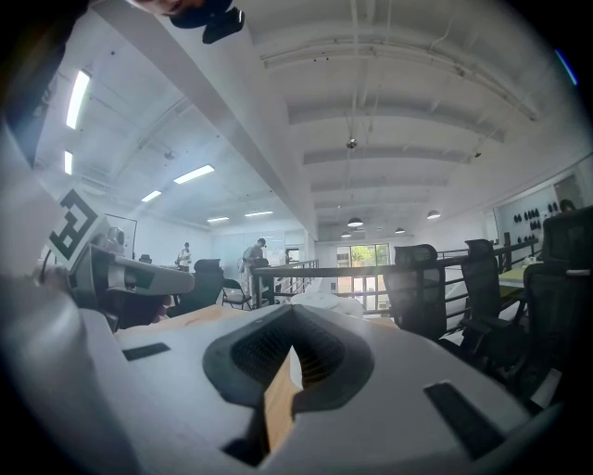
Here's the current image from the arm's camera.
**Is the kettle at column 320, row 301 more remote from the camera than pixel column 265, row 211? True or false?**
false

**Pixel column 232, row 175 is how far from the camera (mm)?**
3856 mm

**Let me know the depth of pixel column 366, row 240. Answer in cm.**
592.5 cm

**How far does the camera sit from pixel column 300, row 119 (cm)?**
210.6 cm

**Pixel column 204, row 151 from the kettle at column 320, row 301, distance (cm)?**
402.4 cm

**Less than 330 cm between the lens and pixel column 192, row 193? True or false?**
false

